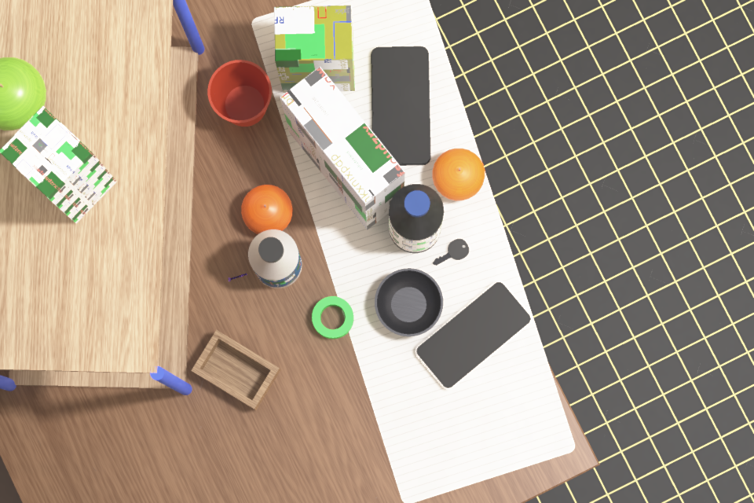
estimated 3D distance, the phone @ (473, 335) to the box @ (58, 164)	0.67 metres.
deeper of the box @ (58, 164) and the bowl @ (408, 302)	The bowl.
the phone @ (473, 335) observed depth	2.46 metres.
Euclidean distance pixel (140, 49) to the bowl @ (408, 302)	0.50 metres.
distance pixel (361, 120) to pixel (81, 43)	0.34 metres.
